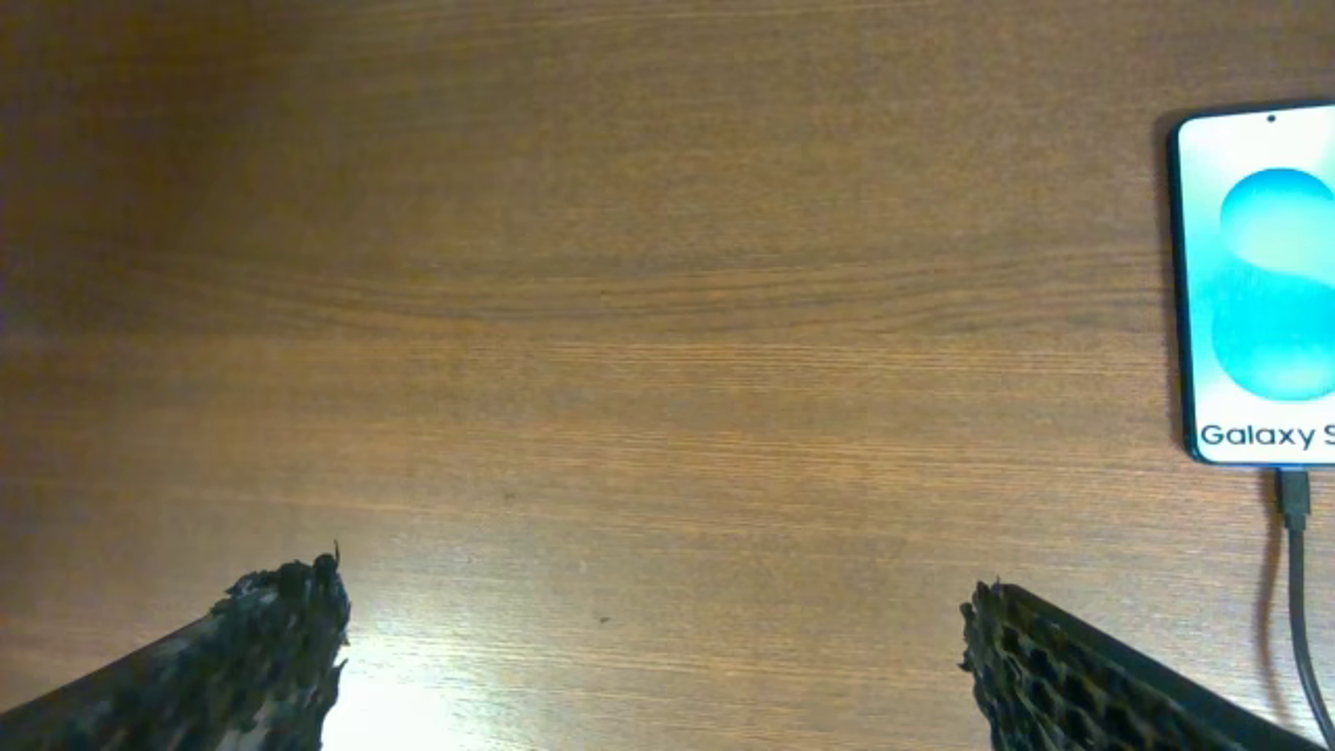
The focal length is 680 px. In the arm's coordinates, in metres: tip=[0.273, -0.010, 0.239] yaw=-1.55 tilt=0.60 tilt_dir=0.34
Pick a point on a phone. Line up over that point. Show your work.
Phone: pixel (1254, 157)
Spot straight below the gripper: (770, 497)
Offset right in the picture ≈ 0.217 m
Offset up in the picture ≈ 0.156 m
Picture right, in the arm's axes = (cos(yaw), sin(yaw)) = (cos(-1.55), sin(-1.55)) = (0.021, -1.000)
Picture up, in the arm's axes = (-sin(yaw), cos(yaw)) = (1.000, 0.021)
Move = offset right * picture right + offset up * picture up = 0.217 * (0.021, -1.000) + 0.156 * (1.000, 0.021) = (0.161, -0.214) m
Goal = tip + move = (0.273, -0.010) + (0.161, -0.214) = (0.434, -0.224) m
Length of the move = sqrt(0.161^2 + (-0.214)^2) = 0.268 m
Lined up to begin with (within 0.02 m)? 0.268 >= 0.02, so no
